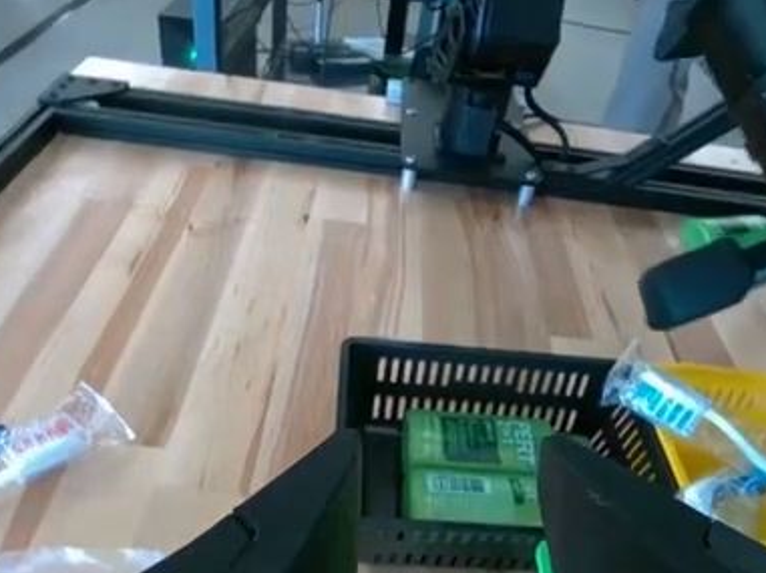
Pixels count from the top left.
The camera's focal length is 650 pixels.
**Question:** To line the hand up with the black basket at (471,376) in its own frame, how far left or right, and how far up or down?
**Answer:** right: 1.2 inches / down: 2.8 inches

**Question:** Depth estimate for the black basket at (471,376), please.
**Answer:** 13.7 inches

